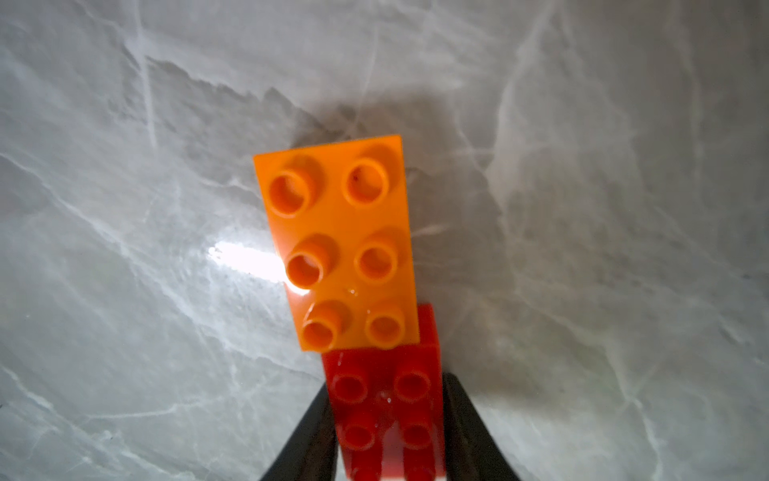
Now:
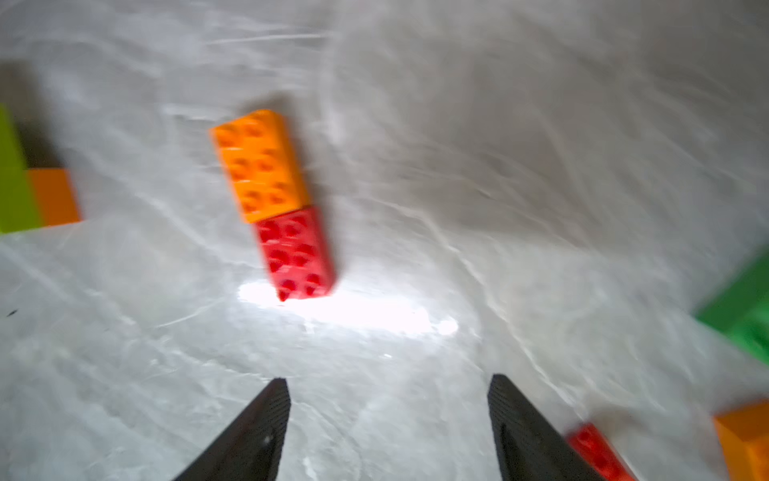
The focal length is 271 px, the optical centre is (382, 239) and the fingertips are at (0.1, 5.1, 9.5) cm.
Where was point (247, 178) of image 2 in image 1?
[328, 274]
